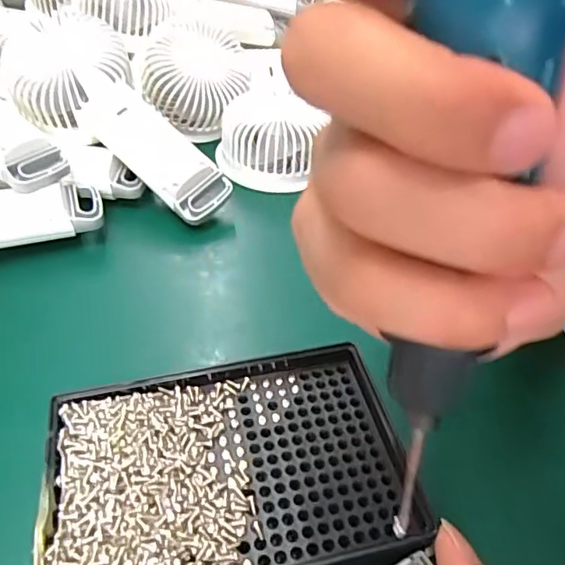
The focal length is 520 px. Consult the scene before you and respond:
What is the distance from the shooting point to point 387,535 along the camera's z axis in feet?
0.636

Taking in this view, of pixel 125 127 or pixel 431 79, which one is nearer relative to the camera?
pixel 431 79

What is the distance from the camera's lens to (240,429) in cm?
22.0

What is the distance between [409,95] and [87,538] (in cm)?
17.8

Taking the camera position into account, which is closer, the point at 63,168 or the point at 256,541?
the point at 256,541

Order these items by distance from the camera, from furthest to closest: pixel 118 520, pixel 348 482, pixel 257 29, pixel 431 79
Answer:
pixel 257 29, pixel 348 482, pixel 118 520, pixel 431 79

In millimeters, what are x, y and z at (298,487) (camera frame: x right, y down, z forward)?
(6, 80, 204)

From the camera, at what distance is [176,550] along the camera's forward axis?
18.2 cm

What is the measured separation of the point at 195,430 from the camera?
218 millimetres

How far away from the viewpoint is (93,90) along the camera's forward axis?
329 mm

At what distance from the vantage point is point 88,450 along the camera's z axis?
20.4 centimetres

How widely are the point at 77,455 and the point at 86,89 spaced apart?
0.767 ft

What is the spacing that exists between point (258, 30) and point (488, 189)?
1.335 ft

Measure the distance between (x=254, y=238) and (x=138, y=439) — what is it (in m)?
0.169

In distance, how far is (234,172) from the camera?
0.367 m

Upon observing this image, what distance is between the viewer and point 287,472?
0.684 ft

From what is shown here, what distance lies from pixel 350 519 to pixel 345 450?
2.8 centimetres

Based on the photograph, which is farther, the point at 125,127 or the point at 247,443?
the point at 125,127

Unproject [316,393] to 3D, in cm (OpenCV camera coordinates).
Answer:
(1.5, 5.0, 23.6)

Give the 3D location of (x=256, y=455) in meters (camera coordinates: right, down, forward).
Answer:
(-0.011, 0.071, 0.213)

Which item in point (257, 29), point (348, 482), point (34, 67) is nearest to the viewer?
point (348, 482)

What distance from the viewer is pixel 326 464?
212 millimetres

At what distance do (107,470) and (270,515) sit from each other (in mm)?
65
